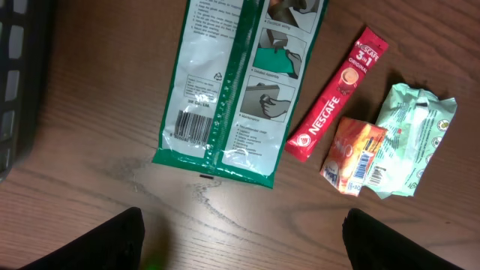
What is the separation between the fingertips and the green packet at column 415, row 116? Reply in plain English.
About 25.8 cm straight-line.
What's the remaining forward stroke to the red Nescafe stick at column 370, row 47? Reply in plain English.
20.0 cm in the pointing direction.
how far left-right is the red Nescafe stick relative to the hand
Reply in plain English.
Approximately 13.6 cm right.
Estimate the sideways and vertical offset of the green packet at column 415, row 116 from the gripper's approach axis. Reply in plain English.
The gripper should go 18.9 cm right and 2.5 cm down.
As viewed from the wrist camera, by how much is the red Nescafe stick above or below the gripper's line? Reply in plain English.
I'd say 4.3 cm up.
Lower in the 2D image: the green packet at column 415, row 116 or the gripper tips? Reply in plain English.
The gripper tips are lower in the 2D image.
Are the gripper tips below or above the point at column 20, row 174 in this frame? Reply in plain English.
The gripper tips appear below the point at column 20, row 174 in the frame.
